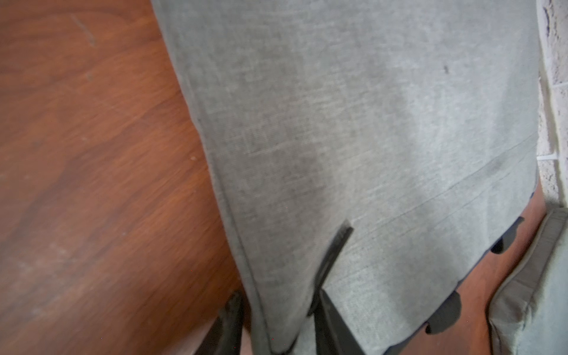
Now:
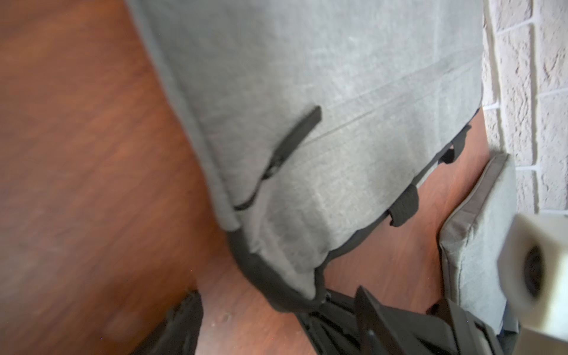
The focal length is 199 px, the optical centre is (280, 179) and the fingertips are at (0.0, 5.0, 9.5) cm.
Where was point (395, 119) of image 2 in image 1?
[440, 228]
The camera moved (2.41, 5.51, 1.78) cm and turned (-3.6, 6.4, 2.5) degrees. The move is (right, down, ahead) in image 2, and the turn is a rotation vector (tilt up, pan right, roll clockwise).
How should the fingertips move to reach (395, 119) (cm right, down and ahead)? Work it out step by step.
Match in image 1: (440, 228)
Lens distortion: small, but non-square pixels can throw off triangulation
Estimated depth ~ 15.1 cm
Right of the camera ~ 8.8 cm
Down from the camera ~ -4.3 cm
From the fingertips = (right, down, depth) - fingertips = (8.8, -4.3, 15.1) - (0.0, 5.0, 9.5) = (8.8, -9.3, 5.6) cm
Between the fingers? no
